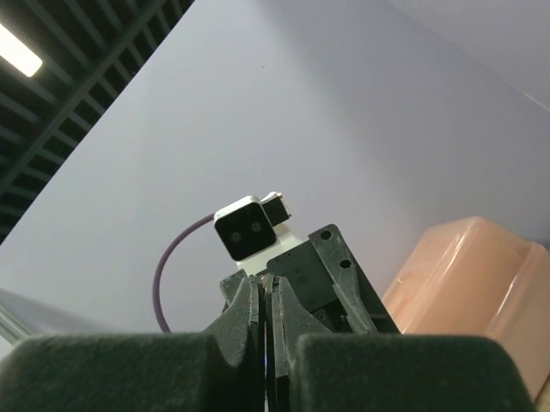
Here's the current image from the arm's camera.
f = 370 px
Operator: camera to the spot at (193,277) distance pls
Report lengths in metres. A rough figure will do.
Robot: Maybe 0.75 metres.
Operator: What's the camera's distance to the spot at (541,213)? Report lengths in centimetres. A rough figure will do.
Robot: It's about 77 centimetres away.
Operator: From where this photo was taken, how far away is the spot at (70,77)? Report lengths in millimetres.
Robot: Around 3096 millimetres.
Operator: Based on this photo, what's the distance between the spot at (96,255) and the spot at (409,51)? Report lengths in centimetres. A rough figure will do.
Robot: The distance is about 80 centimetres.
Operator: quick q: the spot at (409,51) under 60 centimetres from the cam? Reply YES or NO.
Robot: NO
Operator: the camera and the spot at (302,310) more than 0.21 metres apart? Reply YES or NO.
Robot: NO
